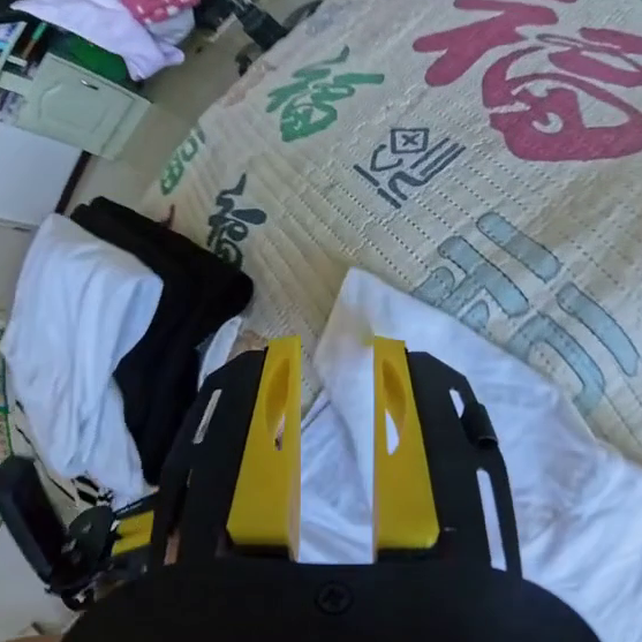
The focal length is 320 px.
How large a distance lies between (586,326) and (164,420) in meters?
0.281

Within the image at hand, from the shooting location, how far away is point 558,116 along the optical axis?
0.165 m

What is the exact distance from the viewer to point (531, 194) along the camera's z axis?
0.546ft

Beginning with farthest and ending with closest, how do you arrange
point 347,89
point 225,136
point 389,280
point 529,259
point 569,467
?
point 225,136 → point 347,89 → point 389,280 → point 529,259 → point 569,467

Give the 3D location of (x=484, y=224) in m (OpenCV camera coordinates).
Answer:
(0.098, -0.060, 0.177)

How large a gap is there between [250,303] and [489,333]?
181 mm

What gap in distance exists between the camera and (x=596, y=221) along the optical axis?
140 millimetres

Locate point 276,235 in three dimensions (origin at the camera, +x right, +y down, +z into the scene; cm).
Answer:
(-3.7, -6.9, 25.9)

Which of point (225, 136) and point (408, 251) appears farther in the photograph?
point (225, 136)

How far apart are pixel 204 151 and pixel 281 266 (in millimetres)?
210

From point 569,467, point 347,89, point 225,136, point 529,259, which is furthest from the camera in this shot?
point 225,136

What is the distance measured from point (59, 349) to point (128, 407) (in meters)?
0.063

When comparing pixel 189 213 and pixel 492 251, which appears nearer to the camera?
pixel 492 251

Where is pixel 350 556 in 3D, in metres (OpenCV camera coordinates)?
(0.018, 0.150, 0.174)

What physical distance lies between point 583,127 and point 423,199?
0.428ft

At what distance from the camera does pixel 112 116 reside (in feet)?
4.547

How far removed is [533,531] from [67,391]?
26.9 cm

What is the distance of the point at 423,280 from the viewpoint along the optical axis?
18.8cm

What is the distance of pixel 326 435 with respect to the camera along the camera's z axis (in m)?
0.193

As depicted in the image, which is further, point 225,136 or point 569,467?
point 225,136

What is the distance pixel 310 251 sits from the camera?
23.8 centimetres

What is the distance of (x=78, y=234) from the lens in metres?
0.200

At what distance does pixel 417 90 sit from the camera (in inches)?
8.88
